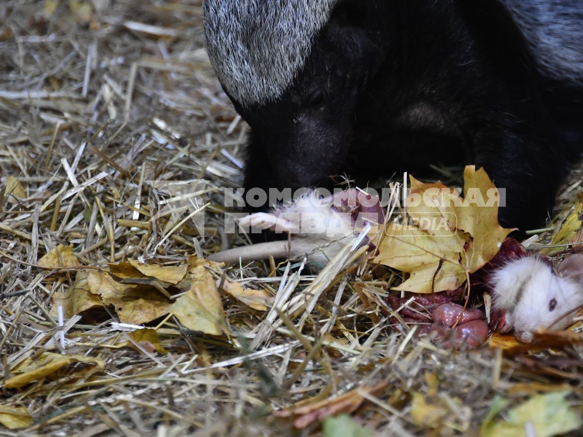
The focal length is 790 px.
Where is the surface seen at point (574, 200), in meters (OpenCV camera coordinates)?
(1.13, -0.07, 3.11)

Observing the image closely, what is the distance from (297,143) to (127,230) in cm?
82

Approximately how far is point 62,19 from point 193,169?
176 centimetres

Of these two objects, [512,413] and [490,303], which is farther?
[490,303]

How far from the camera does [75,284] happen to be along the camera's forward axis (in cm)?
275

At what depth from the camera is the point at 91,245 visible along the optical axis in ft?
9.92

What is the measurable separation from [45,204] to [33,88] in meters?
1.19

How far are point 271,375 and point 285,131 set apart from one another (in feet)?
2.88

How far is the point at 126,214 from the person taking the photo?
3150 mm

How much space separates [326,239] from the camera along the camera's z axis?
2727 millimetres

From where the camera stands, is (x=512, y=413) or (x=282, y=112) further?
(x=282, y=112)

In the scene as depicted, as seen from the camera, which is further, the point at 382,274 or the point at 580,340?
the point at 382,274

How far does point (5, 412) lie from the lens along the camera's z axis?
89.5 inches

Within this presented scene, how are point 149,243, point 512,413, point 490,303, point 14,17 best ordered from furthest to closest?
1. point 14,17
2. point 149,243
3. point 490,303
4. point 512,413

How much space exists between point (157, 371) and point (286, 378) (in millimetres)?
386

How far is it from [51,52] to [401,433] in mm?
3322

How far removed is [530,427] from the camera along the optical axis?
1.85 m

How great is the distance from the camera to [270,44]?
8.34 feet

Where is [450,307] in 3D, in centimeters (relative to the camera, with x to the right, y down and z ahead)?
(50, 28, 247)

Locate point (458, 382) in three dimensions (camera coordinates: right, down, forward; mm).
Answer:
(438, 430, 2043)

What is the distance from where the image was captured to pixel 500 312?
2480mm

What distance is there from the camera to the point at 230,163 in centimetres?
358

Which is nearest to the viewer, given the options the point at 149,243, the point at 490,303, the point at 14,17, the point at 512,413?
the point at 512,413
